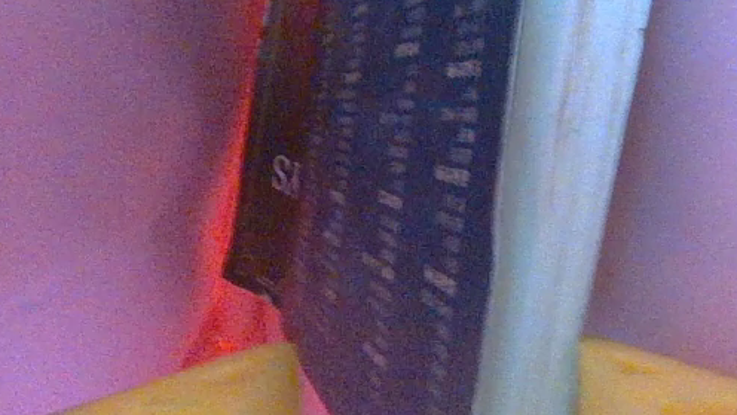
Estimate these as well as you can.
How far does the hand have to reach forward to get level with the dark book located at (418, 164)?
2.2 cm.
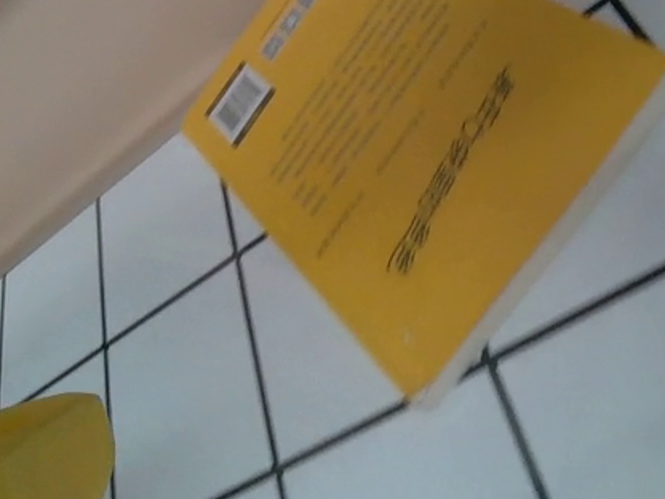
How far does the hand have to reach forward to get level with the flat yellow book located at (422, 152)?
15.5 cm.
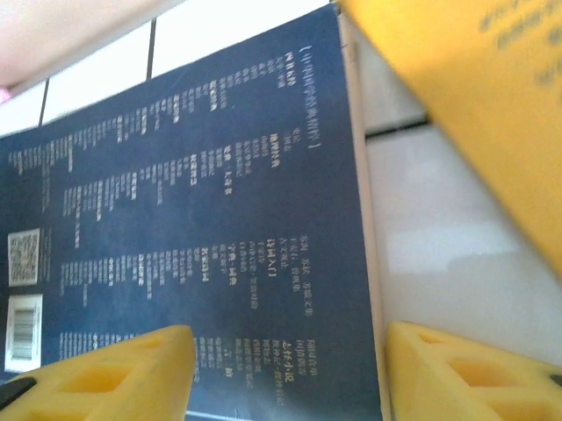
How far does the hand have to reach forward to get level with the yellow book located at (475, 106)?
2.1 cm.
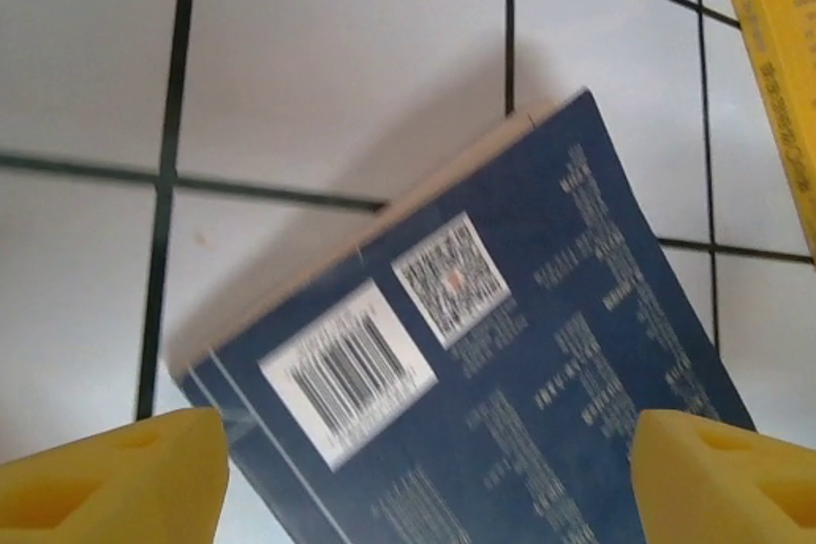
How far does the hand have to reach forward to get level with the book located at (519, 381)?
6.1 cm.
